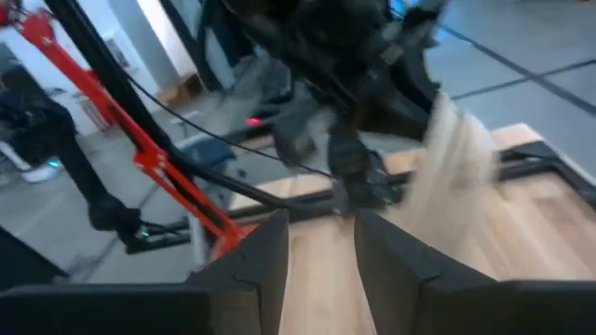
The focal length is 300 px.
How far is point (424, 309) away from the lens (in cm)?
6.2

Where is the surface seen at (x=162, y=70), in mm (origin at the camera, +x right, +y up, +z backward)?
(-2220, 1658, -5017)

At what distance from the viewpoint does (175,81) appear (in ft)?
16.77

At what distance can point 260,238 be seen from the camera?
78 mm

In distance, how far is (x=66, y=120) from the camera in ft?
2.16

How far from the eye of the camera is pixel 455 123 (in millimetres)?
197

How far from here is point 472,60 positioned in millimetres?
3037

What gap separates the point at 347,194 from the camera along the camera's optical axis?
2.131 feet

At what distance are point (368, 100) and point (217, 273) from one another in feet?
0.56

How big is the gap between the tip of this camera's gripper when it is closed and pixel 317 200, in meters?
0.60

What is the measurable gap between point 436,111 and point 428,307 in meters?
0.18

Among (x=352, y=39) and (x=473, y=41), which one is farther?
(x=473, y=41)

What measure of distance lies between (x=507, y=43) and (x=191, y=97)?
171.84 inches

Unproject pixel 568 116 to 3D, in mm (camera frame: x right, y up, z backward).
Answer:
(1730, 335, -1896)

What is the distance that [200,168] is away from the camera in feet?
2.05

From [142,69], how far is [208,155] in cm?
376.1

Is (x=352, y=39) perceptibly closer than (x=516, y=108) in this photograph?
Yes

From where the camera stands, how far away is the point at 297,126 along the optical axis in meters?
0.20

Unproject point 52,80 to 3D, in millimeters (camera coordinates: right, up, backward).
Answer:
(-3558, 1307, -4382)

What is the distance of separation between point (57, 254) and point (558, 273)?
3.30 meters

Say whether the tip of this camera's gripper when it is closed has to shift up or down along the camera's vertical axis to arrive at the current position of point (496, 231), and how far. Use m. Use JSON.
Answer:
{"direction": "down", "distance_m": 0.086}

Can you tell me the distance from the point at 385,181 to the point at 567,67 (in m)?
2.69

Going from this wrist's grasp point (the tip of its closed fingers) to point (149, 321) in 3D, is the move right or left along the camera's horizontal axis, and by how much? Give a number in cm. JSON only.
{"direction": "left", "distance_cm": 2.8}

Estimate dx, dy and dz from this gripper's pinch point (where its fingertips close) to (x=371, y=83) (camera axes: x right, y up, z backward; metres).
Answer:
(0.040, 0.076, -0.091)

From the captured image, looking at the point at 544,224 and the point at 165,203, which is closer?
the point at 544,224

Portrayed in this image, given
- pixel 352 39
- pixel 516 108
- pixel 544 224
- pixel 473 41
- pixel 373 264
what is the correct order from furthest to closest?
pixel 473 41 → pixel 516 108 → pixel 544 224 → pixel 352 39 → pixel 373 264

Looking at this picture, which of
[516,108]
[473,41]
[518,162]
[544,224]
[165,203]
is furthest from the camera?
[473,41]
